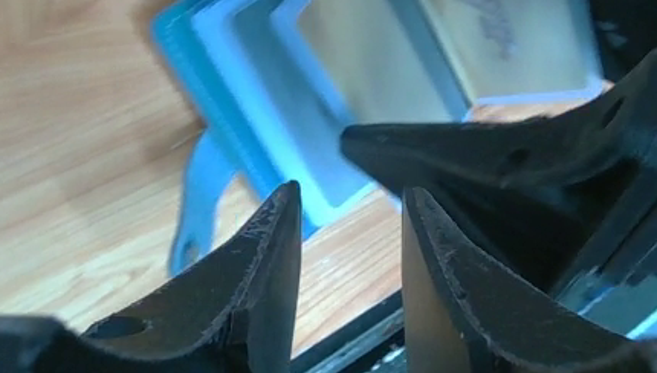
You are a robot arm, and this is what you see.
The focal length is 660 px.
greater camera distance (the surface at (107, 304), the surface at (245, 289)):
The surface at (107, 304).
greater camera distance (the surface at (178, 196), the surface at (106, 32)):
The surface at (178, 196).
greater camera distance (the surface at (0, 358), the surface at (54, 158)):
The surface at (54, 158).
the surface at (524, 46) z-depth:
22.7 cm.
the surface at (106, 32)–the surface at (0, 358) distance:
17.6 cm.
Euclidean the surface at (524, 46)–the surface at (54, 158):
16.0 cm.
